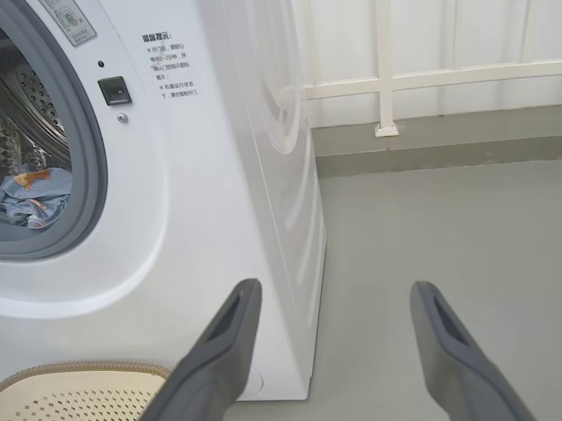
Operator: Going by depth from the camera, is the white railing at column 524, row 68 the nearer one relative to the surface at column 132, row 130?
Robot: no
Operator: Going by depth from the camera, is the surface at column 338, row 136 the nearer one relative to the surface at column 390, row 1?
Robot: no
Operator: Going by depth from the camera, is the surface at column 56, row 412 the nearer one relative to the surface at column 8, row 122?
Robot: yes
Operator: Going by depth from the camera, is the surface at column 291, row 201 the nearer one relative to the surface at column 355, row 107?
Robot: yes
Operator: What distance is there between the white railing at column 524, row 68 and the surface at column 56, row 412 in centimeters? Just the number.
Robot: 125.0
